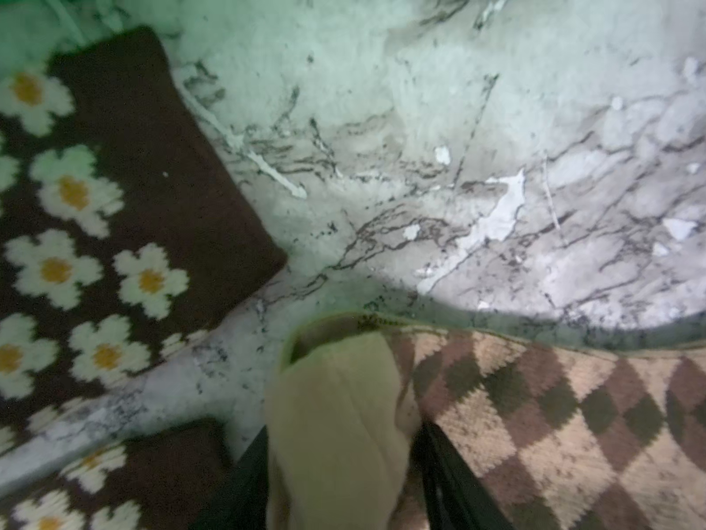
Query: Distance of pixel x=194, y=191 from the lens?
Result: 0.08 meters
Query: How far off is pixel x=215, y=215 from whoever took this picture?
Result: 0.08 meters
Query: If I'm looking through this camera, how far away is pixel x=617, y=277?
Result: 0.10 meters
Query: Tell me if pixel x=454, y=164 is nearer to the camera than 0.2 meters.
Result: Yep
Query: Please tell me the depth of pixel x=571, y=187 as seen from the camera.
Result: 0.10 meters
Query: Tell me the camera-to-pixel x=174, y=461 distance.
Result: 0.09 meters
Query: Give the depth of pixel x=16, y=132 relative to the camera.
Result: 0.07 meters
